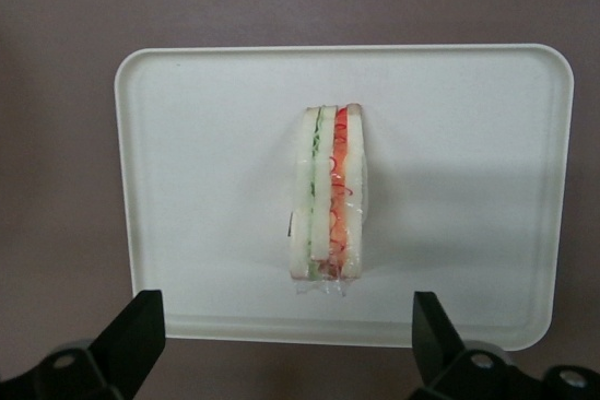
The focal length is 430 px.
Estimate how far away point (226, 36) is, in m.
0.358
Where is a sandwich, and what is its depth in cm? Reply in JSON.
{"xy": [329, 195], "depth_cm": 30.2}
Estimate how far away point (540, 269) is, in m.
0.368
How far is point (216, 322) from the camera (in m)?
0.402
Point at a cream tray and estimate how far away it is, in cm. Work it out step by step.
Pixel: (462, 165)
Opposite edges: (125, 197), (563, 197)
Apparent span = 563 − 125 = 438 px
Actual span ≈ 38.2 cm
Depth = focal length × actual span ÷ apparent span = 430 × 38.2 ÷ 438 = 37.5 cm
